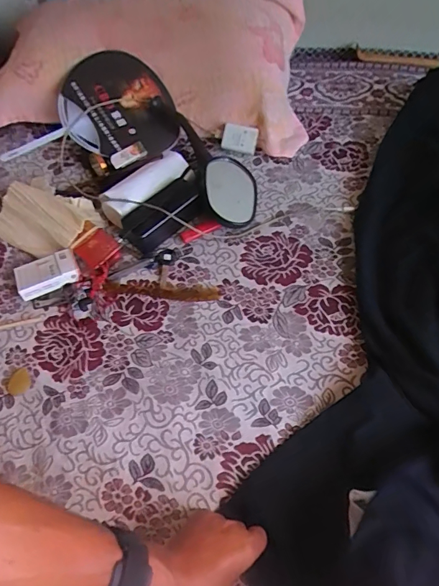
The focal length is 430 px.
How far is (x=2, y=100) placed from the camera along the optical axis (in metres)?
0.804

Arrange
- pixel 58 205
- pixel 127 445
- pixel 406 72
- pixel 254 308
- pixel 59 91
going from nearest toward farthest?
pixel 127 445
pixel 254 308
pixel 58 205
pixel 59 91
pixel 406 72

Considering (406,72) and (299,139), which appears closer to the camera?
(299,139)

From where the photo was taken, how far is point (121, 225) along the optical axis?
68.5cm

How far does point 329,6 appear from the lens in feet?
2.777

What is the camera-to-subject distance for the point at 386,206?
682mm

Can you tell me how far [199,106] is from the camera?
2.511 ft

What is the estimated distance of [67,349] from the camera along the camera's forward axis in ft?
1.964

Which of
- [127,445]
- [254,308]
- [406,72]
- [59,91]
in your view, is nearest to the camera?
[127,445]

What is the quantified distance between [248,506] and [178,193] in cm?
46.9

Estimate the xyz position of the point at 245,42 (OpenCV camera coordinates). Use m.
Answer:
(0.047, -0.444, 0.756)

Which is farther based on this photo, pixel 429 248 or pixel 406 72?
pixel 406 72

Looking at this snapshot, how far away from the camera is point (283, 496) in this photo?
1.614ft

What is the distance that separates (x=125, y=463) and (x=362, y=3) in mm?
945

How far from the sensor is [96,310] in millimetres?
628

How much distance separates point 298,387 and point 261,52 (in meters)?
0.593

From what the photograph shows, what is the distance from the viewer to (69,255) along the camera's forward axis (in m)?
0.662

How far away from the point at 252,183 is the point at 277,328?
24.8 centimetres

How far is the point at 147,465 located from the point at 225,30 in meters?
0.720

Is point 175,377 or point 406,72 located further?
point 406,72

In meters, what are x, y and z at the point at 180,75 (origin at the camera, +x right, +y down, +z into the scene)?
(-0.069, -0.388, 0.760)

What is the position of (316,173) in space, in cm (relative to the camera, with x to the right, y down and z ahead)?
(17.0, -20.9, 74.9)

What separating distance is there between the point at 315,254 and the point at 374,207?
0.129 m
